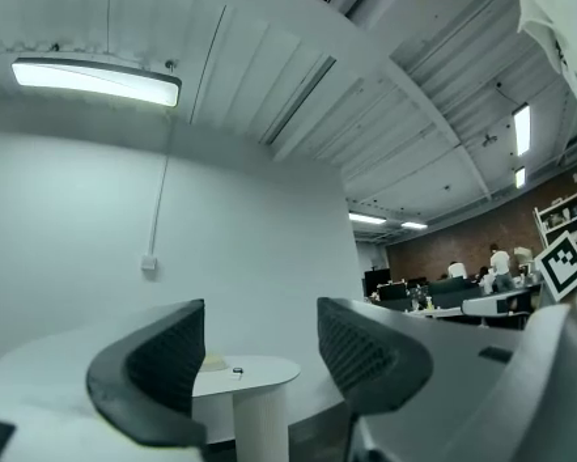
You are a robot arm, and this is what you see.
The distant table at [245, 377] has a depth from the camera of 83.7 centimetres.
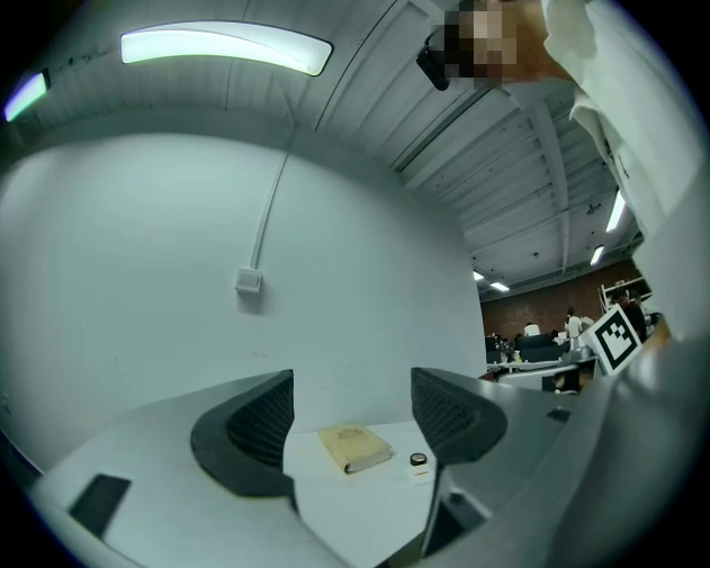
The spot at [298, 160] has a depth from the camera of 90.7 centimetres.
